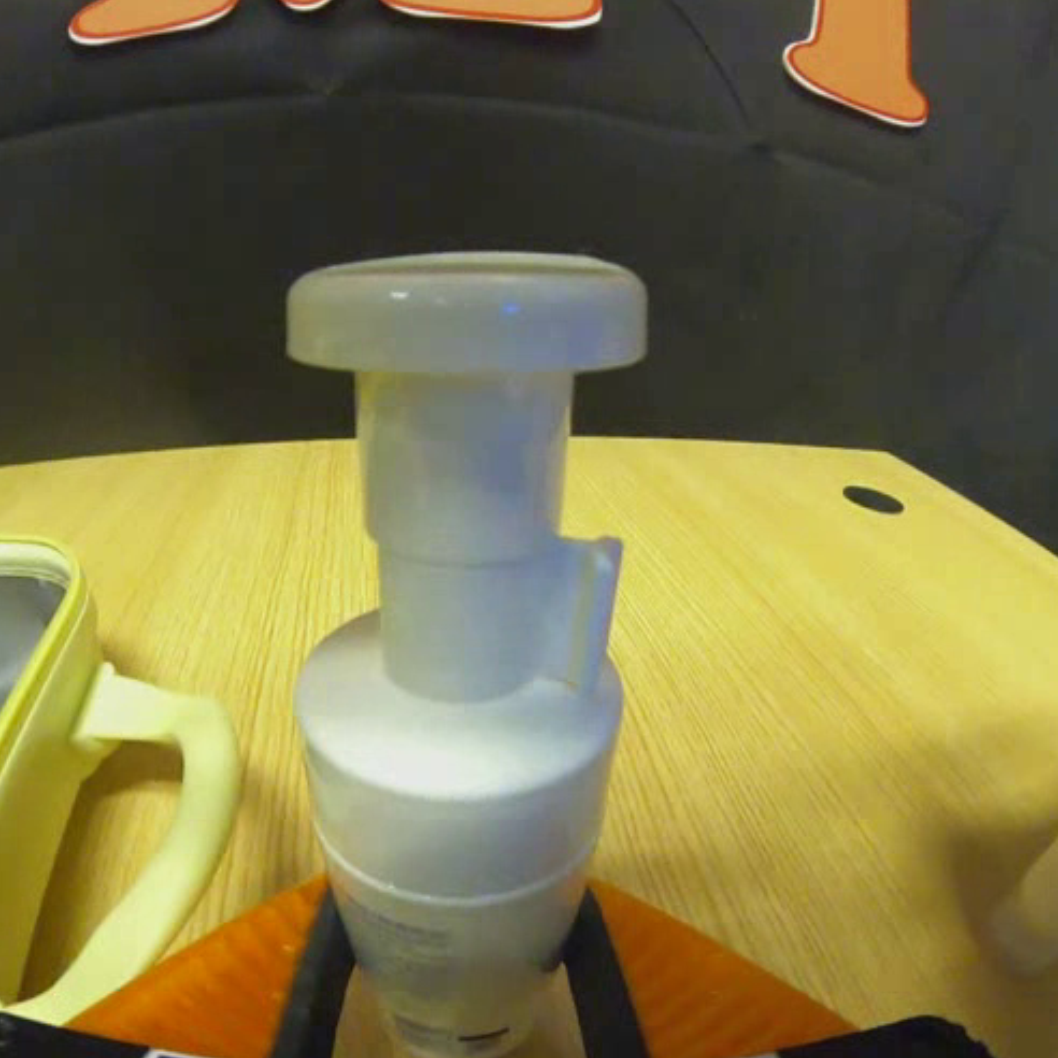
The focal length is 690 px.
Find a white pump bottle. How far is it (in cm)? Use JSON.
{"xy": [459, 684], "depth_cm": 8.7}
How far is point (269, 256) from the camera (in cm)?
43.4
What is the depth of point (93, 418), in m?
0.51
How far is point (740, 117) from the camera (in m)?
0.37
